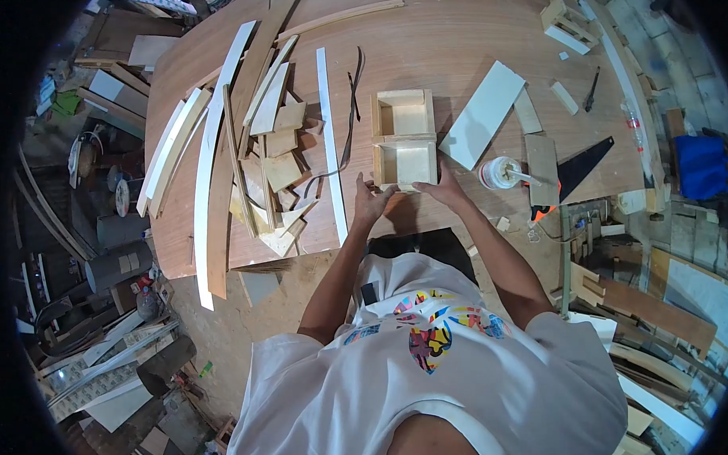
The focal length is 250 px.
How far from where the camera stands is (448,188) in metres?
0.488

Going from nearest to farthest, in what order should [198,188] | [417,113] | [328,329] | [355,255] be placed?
[328,329] < [355,255] < [417,113] < [198,188]

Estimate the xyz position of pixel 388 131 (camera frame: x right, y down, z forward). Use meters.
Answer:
(0.063, -0.256, 0.616)

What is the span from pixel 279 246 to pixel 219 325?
5.327ft

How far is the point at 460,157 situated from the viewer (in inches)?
23.49

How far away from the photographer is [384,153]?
61.9 cm

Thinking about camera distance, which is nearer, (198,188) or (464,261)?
(464,261)

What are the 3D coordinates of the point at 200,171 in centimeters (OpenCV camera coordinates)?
(-59.2, -20.5, 72.1)

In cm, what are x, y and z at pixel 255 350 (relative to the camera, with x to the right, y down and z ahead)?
(-16.8, 18.3, 31.1)

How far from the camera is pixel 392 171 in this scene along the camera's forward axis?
0.623 m

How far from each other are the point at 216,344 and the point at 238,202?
1.875 m

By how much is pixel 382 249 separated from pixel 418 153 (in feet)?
3.299

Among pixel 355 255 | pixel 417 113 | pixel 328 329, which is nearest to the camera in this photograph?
pixel 328 329

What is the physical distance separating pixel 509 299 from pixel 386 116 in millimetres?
534

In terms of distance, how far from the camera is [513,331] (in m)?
0.240

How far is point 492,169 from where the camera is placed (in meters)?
0.504

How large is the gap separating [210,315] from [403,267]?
194.2cm

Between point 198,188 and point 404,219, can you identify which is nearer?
point 404,219

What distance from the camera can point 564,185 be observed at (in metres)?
0.558

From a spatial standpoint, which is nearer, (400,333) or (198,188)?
(400,333)

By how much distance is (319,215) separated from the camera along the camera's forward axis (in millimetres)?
690

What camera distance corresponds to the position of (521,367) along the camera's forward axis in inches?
7.24

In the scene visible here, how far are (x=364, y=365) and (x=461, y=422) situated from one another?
4.78 inches
